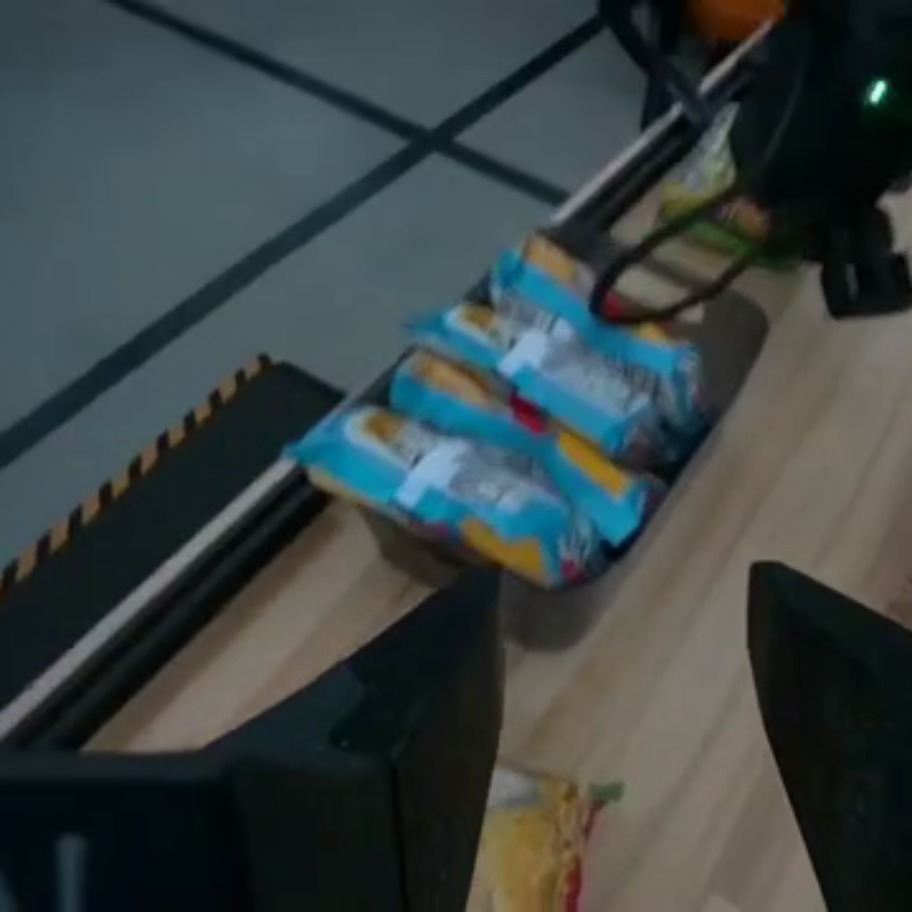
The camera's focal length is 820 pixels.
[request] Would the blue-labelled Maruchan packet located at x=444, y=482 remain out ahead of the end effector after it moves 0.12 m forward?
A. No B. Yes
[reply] B.
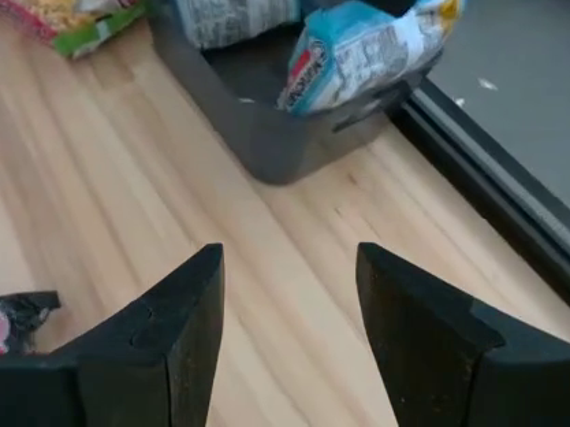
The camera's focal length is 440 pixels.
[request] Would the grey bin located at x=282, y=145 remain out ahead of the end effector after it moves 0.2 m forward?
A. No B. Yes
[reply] A.
